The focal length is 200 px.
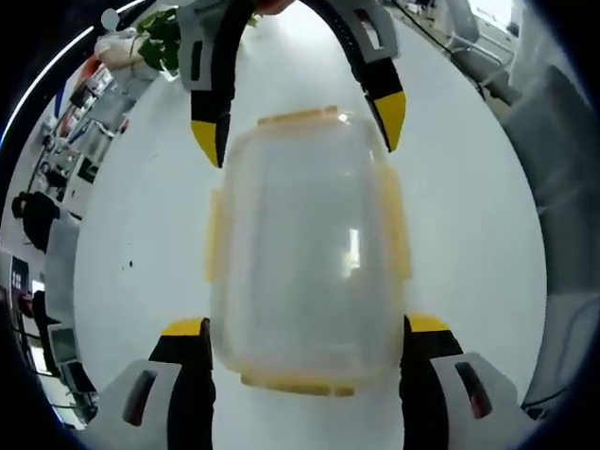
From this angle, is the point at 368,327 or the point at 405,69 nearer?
the point at 368,327

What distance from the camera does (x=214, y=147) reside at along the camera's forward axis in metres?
0.137

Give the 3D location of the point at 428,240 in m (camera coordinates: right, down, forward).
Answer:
(0.112, 0.014, 0.149)

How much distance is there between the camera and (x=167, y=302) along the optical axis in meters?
0.198

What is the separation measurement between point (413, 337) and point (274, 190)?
0.174 m

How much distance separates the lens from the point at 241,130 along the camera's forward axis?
24.8 centimetres

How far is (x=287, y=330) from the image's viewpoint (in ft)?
0.512

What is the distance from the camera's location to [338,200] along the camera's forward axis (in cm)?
17.9

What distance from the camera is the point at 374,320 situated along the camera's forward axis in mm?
142

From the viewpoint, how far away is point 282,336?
0.510 ft

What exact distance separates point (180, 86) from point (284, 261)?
62.7 cm

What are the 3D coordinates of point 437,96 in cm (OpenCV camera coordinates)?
(19.5, -18.4, 19.1)

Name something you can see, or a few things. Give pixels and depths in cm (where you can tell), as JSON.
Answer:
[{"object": "white table", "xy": [470, 216], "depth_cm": 14.2}, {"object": "clear container", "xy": [304, 249]}]

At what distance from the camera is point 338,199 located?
0.591 ft

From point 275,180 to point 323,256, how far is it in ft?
0.304

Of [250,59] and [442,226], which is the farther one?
[250,59]

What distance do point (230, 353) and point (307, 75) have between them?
15.38 inches

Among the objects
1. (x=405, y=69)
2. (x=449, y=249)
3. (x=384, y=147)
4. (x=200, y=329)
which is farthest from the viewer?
(x=405, y=69)
